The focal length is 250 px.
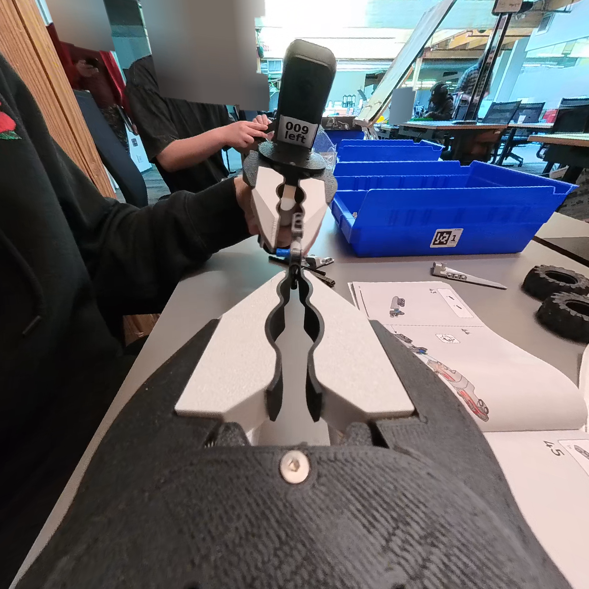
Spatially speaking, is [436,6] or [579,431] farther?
[436,6]

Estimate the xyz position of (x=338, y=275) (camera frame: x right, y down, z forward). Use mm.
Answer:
(62, -27, 343)

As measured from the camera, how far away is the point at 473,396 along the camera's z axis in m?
0.173

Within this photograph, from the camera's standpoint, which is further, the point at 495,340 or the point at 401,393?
the point at 495,340

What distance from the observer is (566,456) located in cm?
15.6

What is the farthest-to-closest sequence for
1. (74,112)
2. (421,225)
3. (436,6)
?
(436,6) > (74,112) > (421,225)

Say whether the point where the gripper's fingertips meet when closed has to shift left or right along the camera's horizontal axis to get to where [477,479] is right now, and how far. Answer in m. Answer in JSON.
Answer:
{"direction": "right", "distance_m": 0.038}

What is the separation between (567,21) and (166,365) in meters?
7.744

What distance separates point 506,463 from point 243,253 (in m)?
0.364

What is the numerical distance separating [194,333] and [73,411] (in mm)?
108

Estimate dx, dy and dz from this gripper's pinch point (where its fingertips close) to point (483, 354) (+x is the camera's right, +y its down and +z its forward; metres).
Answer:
(0.160, 0.065, 0.057)

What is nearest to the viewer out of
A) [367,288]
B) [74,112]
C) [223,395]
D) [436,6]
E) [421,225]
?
[223,395]

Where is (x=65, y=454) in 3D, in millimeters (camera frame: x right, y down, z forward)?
(-164, 114, 177)

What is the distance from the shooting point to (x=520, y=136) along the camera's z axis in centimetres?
439.2

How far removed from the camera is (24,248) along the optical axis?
0.189 m

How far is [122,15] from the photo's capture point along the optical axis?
134.29 inches

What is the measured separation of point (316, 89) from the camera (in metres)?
0.221

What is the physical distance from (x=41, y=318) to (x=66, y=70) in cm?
171.5

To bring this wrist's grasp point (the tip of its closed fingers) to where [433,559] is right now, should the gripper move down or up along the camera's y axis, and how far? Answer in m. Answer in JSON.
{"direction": "down", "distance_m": 0.056}

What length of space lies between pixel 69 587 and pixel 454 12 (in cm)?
726.5

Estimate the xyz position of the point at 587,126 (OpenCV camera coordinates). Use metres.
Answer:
(3.413, -1.958, 2.880)

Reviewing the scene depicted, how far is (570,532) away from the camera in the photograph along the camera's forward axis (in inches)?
5.11

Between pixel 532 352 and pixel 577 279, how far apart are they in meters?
0.140

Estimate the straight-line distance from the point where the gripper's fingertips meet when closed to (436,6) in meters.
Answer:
1.491

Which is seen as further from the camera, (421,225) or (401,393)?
(421,225)

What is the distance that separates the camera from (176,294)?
308mm

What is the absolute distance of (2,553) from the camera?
0.136 m
